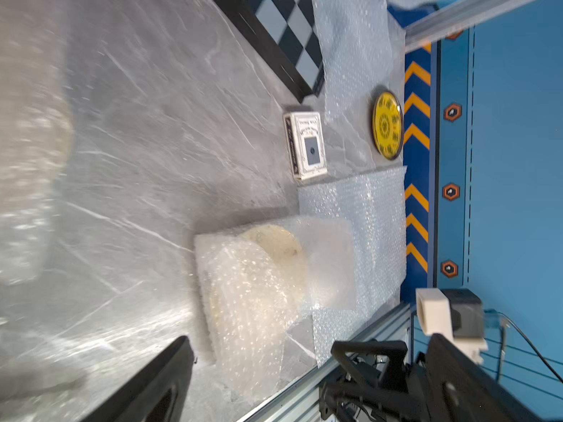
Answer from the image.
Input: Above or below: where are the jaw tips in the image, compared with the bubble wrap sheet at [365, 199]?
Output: Below
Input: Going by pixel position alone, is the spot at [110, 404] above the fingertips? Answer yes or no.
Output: No
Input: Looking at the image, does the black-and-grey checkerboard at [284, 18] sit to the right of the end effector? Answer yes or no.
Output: No
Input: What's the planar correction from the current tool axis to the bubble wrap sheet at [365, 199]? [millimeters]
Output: Right: 117 mm, down: 125 mm
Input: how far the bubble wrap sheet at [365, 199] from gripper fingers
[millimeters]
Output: 446 mm
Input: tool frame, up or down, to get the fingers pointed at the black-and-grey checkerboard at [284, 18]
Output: Up
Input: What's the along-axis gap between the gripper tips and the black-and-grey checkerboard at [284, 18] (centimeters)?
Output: 32 cm
